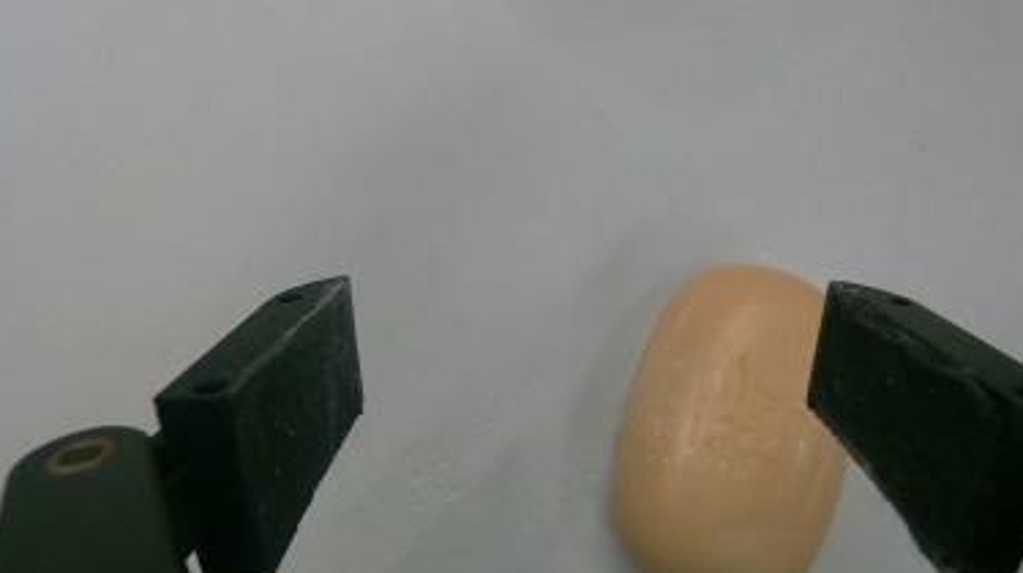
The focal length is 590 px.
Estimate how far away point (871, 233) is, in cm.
19.1
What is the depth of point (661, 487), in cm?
14.7
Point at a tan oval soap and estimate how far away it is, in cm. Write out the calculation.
Pixel: (729, 457)
Edges: (627, 405), (844, 463)
Apparent span = √((844 − 627)² + (463 − 405)²) = 225 px
Real span ≈ 5.5 cm
Distance = focal length × real span ÷ apparent span = 590 × 5.5 ÷ 225 = 14.4 cm
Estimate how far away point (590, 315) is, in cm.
18.8
